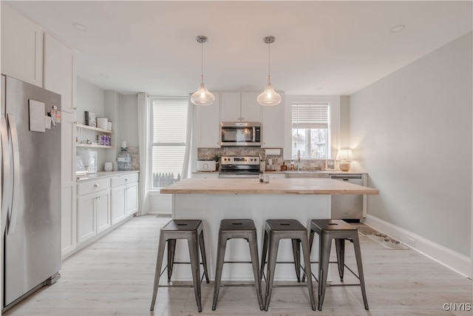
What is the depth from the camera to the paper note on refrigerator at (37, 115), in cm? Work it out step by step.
Edge pixels: (36, 100), (37, 131)
Actual size across the view ≈ 25.8 cm
Apparent size = √((37 − 36)² + (131 − 100)²) = 31 px
Focal length ≈ 220 px
Depth = focal length × actual size / apparent size = 220 × 25.8 / 31 = 183.1 cm
